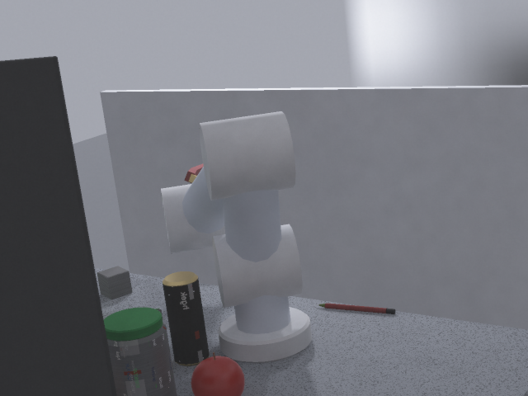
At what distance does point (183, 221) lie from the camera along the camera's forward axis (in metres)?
1.48

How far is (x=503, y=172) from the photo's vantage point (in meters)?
1.70

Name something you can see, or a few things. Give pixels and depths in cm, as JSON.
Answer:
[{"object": "cube", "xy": [115, 282], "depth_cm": 169.4}, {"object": "can", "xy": [186, 318], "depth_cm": 136.1}]

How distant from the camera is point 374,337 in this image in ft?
4.62

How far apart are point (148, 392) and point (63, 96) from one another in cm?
53.4

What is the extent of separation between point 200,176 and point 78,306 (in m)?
0.53

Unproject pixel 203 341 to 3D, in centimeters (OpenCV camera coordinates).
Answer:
(-9.0, 21.3, 138.3)

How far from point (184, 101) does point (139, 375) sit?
3.230 ft

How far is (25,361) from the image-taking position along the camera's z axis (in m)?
0.92

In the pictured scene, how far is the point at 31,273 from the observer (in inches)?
34.80

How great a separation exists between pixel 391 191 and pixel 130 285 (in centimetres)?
54.6

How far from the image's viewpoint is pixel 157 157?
219.3 centimetres

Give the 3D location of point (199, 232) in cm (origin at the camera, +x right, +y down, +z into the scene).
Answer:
(-10.4, 5.5, 149.1)

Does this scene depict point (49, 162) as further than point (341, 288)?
No

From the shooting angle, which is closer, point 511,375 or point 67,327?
point 67,327

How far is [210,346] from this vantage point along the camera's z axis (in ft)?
4.74

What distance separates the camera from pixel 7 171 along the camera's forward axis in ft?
2.82

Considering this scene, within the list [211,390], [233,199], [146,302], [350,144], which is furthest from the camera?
[350,144]
